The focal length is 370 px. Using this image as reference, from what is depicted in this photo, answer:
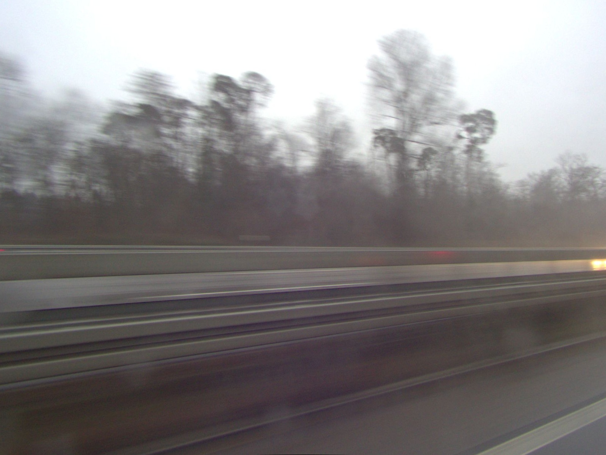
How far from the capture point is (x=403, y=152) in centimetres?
4375

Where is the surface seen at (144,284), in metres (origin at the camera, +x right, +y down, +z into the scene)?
(-1.29, 0.45, 3.04)

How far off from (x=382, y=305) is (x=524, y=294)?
112 inches

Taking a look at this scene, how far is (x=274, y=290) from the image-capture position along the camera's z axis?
436 centimetres

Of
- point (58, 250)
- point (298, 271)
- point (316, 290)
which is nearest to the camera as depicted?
point (58, 250)

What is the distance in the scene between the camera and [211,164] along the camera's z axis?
50.3 metres

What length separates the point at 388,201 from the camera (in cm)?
3842

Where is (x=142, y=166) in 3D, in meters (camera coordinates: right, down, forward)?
(-13.54, -4.92, 31.57)

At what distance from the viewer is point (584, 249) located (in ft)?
23.1

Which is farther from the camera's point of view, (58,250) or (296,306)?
(296,306)

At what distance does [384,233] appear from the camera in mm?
38078

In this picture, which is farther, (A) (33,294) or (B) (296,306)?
(B) (296,306)

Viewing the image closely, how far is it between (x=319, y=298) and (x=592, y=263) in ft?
23.9

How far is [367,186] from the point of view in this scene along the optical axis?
36829mm

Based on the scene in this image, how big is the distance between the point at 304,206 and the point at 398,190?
44.1ft

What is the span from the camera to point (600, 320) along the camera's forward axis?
5.82 m

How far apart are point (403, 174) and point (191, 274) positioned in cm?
4321

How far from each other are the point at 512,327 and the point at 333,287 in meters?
2.73

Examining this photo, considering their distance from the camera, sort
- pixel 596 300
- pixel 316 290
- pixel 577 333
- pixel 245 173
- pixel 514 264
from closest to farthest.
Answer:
pixel 316 290
pixel 577 333
pixel 514 264
pixel 596 300
pixel 245 173

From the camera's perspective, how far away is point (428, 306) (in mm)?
4479

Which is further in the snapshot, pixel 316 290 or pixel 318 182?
pixel 318 182

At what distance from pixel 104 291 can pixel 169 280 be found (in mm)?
494

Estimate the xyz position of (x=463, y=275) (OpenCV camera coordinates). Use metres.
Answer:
(2.68, 0.77, 6.19)
